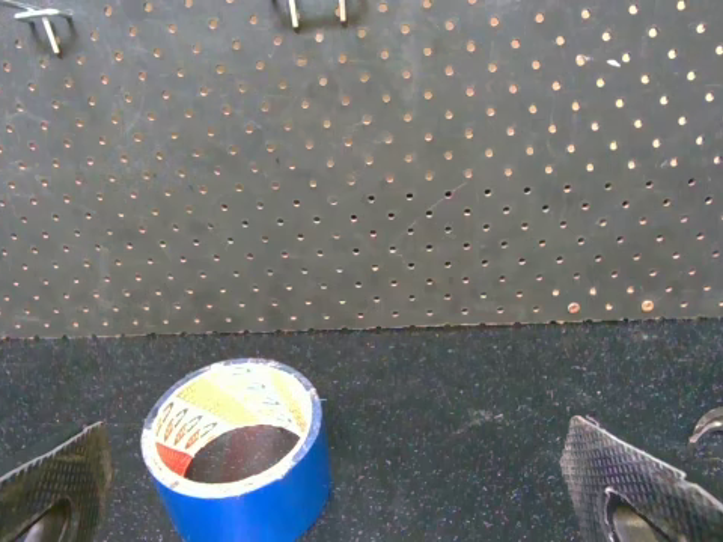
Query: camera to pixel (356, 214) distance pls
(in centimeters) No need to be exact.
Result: 34 centimeters
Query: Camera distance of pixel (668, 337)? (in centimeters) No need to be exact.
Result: 35 centimeters
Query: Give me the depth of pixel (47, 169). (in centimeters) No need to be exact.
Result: 34 centimeters
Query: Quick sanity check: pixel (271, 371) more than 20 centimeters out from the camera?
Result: yes
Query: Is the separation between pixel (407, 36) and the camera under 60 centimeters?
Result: yes
